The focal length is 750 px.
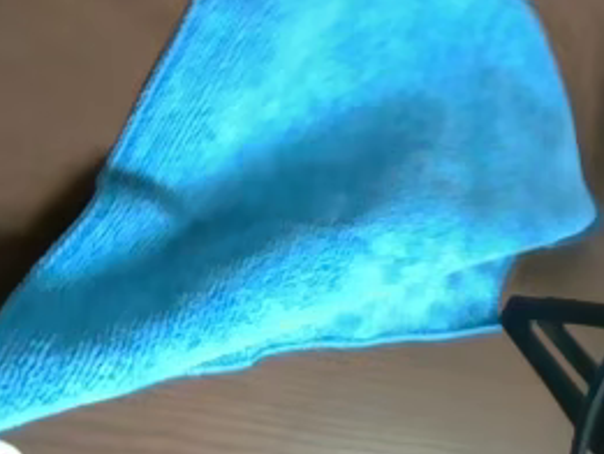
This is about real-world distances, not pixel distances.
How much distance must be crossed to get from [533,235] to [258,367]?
126 millimetres

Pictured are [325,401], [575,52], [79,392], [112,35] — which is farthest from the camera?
[575,52]

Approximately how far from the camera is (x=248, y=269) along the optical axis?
0.781 ft

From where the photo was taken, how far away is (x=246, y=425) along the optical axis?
1.038 feet

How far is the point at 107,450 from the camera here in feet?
0.910

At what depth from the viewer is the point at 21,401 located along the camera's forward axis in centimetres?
20.2

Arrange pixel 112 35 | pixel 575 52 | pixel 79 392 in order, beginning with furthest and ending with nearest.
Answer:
pixel 575 52 > pixel 112 35 > pixel 79 392

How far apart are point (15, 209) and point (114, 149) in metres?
0.035

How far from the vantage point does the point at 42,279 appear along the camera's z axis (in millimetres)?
224

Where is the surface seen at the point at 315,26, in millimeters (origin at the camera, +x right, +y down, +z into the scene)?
(6, -72, 278)

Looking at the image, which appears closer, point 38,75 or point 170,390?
point 38,75

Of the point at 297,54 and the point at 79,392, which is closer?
the point at 79,392

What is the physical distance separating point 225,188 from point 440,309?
0.466ft

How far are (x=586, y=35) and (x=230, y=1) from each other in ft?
0.764

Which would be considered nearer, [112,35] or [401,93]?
[112,35]

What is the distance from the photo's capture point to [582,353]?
369 millimetres

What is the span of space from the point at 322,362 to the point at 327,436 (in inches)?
1.62

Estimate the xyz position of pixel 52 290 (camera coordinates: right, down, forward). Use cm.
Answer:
(-7.0, 1.8, 22.3)

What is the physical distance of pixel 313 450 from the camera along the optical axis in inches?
13.64

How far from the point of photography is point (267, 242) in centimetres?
24.5

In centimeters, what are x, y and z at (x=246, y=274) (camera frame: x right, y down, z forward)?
(-1.7, 1.5, 23.7)

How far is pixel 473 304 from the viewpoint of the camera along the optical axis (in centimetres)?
37.2

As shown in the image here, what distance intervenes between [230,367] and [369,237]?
0.262 feet
